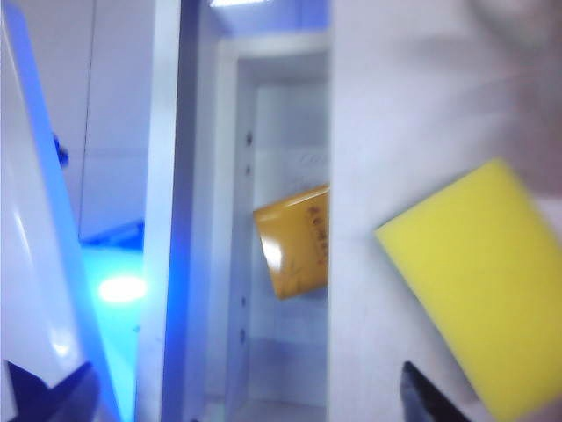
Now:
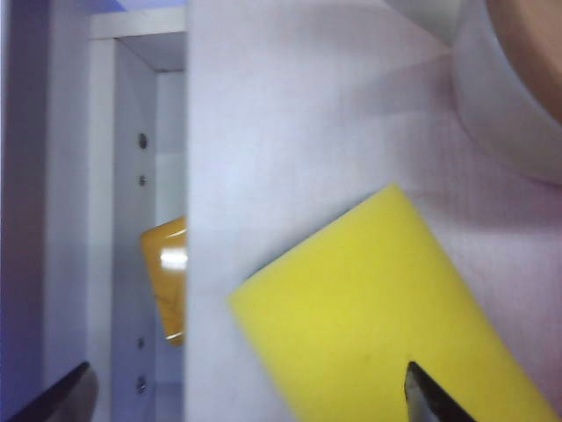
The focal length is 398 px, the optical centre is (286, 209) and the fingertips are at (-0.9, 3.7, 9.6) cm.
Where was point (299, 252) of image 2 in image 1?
[430, 201]
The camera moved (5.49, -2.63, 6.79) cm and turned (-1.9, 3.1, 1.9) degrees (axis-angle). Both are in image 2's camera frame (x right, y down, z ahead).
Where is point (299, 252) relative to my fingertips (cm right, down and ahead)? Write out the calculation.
Match in image 1: (430, 201)
Lens distortion: small
Without the rotation = (430, 201) rotated by (1.9, -3.1, -1.9) degrees = (406, 184)
Disparity in x = 406 − 299 = 107 px
Pixels from centre = 406 − 286 = 120 px
Depth = (focal length × move right − pixels from centre × move ahead) ÷ disparity = (398 × 5.49 − 120 × 6.79) ÷ 107 = (2185.02 − 814.8) ÷ 107 = 1370.22 ÷ 107 = 12.8 cm
Right of the camera = (x − centre x) × depth ÷ focal length = (299 − 286) × 12.8 ÷ 398 = 0.4 cm
Down from the camera = (y − centre y) × depth ÷ focal length = (252 − 209) × 12.8 ÷ 398 = 1.4 cm
Offset = (right, down, depth) − fingertips = (0.4, 1.4, 12.8) − (-0.9, 3.7, 9.6) = (1.3, -2.3, 3.2) cm
Between the fingers? no
